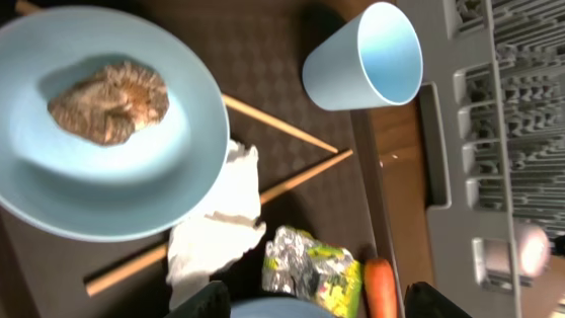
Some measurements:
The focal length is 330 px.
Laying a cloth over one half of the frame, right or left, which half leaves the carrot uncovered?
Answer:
left
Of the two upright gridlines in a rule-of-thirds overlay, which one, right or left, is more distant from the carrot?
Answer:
left
